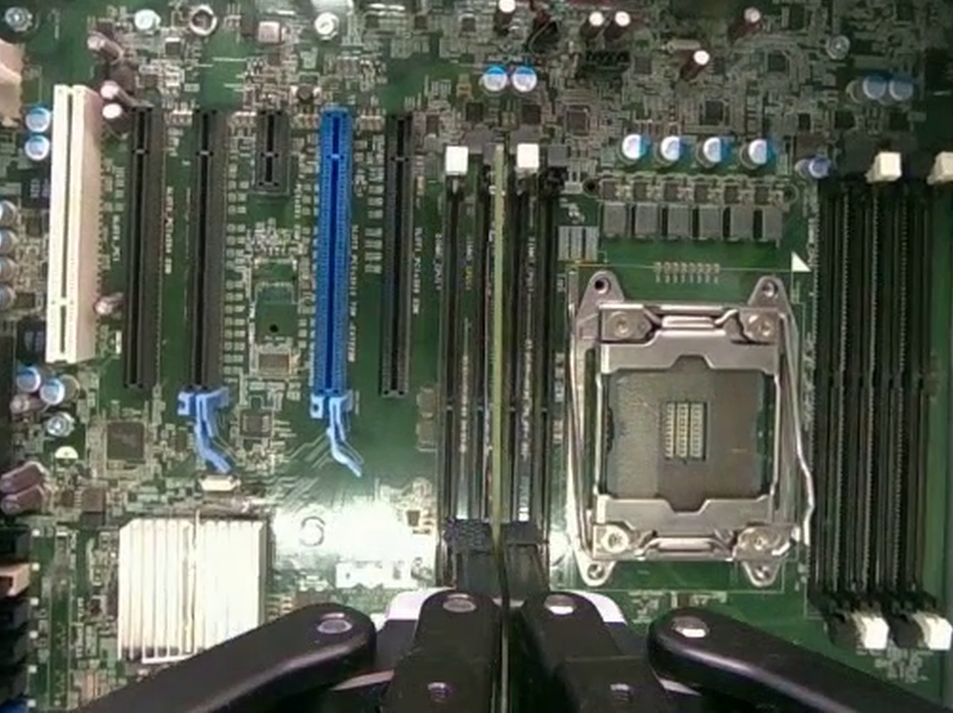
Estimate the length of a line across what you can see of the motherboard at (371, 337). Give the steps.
True span ~ 30.4 cm
Edges: (20, 344), (948, 328)
Span in pixels = sqrt((948 - 20)**2 + (344 - 328)**2) = 928 px
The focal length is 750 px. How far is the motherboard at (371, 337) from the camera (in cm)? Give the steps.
Distance from the camera = focal length * true span / span in pixels = 750 * 30.4 / 928 = 24.6 cm
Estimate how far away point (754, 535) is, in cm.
24.2
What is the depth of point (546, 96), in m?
0.246
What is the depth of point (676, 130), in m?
0.247
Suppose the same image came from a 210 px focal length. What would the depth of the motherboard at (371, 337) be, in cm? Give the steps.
Distance from the camera = focal length * true span / span in pixels = 210 * 30.4 / 928 = 6.9 cm
